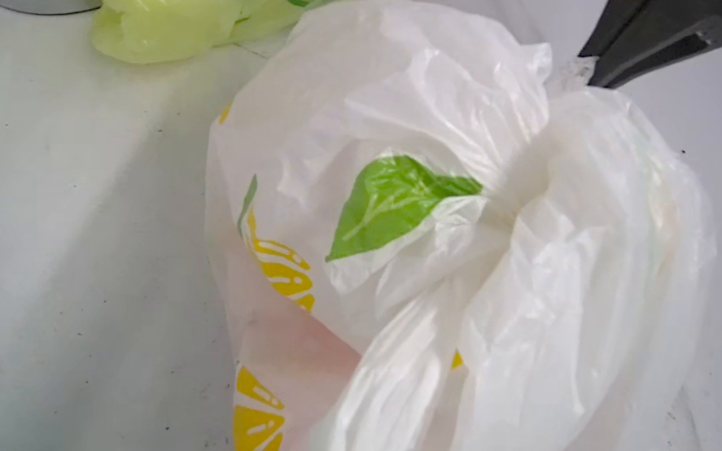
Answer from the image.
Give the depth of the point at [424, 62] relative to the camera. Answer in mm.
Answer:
Roughly 161 mm.
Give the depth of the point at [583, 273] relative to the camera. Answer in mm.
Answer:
Roughly 129 mm.
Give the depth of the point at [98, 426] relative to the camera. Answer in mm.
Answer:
Roughly 253 mm.
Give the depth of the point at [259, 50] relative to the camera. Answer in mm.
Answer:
Roughly 389 mm.
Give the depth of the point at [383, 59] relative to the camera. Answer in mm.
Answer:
Roughly 168 mm.
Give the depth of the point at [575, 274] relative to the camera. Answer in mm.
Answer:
Roughly 127 mm.
